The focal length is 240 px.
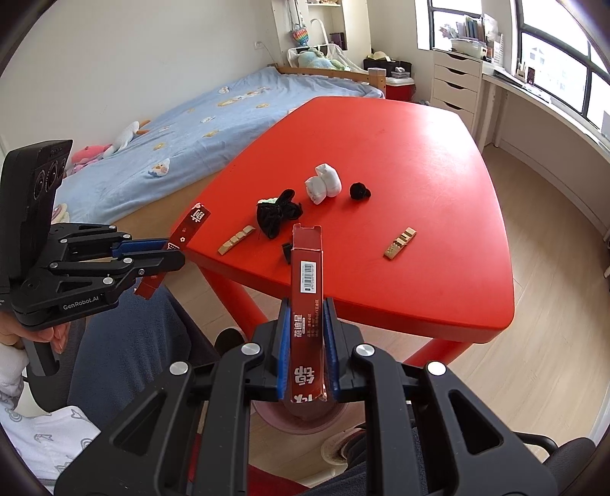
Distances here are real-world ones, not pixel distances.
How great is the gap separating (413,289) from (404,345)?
492mm

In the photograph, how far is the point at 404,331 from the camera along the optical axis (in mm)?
233

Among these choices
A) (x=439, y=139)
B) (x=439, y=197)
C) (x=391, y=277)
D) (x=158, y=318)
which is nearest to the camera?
(x=391, y=277)

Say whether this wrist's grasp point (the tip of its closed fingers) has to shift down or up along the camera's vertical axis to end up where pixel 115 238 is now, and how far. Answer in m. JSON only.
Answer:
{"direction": "up", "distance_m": 0.044}

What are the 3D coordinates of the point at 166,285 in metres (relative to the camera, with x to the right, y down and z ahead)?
(-0.597, 0.165, 0.885)

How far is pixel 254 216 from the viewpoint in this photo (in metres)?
0.339

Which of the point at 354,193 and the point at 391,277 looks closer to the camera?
the point at 391,277

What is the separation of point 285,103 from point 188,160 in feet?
1.754

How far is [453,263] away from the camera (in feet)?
0.790

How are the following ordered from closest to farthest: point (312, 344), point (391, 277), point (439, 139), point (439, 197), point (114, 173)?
point (312, 344)
point (391, 277)
point (439, 197)
point (439, 139)
point (114, 173)

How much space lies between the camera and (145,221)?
2.181ft

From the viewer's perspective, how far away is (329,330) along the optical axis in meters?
0.093

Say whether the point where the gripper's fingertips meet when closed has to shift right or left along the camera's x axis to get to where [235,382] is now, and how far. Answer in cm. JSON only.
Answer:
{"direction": "left", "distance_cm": 2.2}

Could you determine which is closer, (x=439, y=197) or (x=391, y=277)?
(x=391, y=277)

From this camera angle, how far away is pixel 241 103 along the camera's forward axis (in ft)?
3.549

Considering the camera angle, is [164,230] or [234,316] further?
[164,230]

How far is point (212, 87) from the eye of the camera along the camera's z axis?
1391mm

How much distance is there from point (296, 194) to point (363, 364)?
31.6 cm

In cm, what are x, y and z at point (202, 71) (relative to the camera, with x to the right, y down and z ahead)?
(-76.1, -131.0, 125.6)

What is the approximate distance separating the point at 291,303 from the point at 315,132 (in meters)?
0.493

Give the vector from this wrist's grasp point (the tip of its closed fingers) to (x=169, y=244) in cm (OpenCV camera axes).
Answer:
(-11.0, -3.9, 3.9)

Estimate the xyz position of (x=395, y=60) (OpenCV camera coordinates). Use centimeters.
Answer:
(89.0, -182.3, 161.2)

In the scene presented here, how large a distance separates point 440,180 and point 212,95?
1645 millimetres

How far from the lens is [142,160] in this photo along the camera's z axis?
0.813m

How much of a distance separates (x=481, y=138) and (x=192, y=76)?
2.060 m

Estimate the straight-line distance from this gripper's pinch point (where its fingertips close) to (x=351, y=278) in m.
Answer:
0.132

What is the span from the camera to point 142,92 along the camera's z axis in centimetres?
109.8
